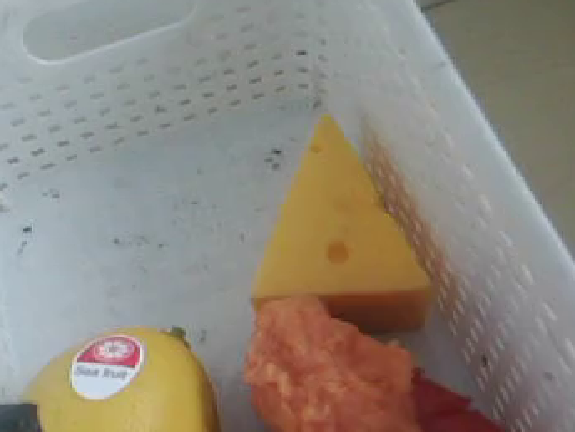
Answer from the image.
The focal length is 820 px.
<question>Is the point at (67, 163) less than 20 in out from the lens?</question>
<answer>Yes.</answer>
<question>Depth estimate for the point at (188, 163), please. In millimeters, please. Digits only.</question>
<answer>296</answer>
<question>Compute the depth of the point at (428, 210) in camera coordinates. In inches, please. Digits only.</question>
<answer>8.8</answer>
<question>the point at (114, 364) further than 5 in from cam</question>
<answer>Yes.</answer>
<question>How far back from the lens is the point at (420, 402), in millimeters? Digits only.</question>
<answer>210</answer>
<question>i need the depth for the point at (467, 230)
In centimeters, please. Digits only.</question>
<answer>20.0</answer>
